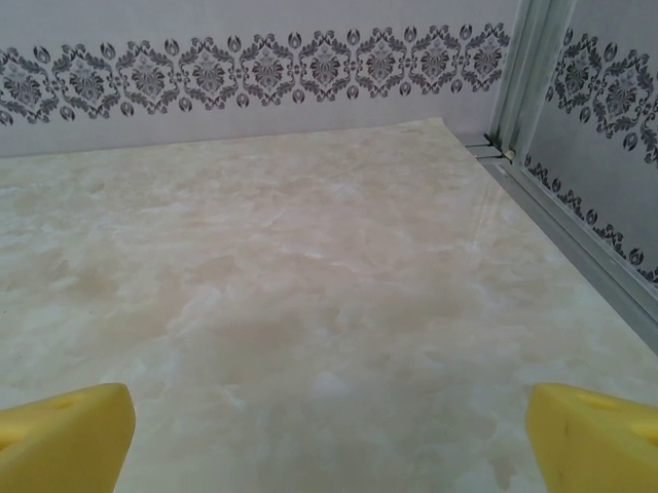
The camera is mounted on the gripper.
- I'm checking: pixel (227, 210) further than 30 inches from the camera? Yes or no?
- No
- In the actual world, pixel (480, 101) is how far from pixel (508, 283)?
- About 26.9 centimeters
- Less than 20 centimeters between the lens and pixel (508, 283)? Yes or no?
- No
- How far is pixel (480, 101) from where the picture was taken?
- About 45.4 centimeters
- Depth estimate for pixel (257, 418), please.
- About 19.9 centimeters
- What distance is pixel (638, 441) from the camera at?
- About 6.4 centimeters
